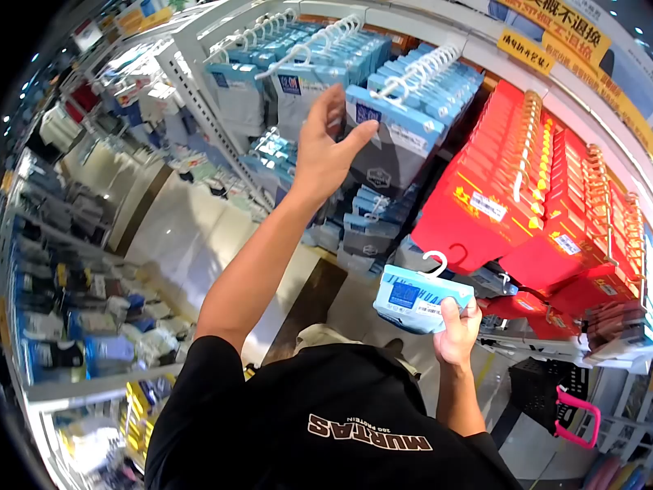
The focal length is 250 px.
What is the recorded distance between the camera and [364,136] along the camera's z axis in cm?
27.0

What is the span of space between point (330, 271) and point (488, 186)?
54.94 inches

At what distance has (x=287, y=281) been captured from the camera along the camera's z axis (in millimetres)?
1536

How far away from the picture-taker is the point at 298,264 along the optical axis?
5.022 feet

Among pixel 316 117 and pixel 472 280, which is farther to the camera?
pixel 472 280

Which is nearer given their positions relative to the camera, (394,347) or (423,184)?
(423,184)

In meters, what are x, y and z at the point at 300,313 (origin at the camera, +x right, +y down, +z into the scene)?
(-0.179, 0.453, 1.618)

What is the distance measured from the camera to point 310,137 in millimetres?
264

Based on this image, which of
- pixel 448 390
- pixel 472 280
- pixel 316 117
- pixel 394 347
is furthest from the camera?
pixel 394 347

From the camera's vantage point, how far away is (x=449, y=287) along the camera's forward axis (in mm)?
282

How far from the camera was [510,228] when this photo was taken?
0.243 meters

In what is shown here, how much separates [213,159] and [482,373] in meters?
2.217

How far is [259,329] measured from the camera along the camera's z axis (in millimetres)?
1638

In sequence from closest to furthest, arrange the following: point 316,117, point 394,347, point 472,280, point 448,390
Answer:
point 316,117 < point 448,390 < point 472,280 < point 394,347

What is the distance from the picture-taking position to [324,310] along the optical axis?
1585mm

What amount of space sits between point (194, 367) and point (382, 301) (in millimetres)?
260

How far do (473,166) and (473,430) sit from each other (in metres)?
0.418

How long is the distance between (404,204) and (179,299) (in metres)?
2.041

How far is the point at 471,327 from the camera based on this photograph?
289mm

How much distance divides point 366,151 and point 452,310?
252mm

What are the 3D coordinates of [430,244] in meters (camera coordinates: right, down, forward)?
(0.155, -0.002, 0.353)

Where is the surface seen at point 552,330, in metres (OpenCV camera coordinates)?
(0.676, 0.250, 0.489)

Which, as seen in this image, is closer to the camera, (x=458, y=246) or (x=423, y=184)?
(x=458, y=246)
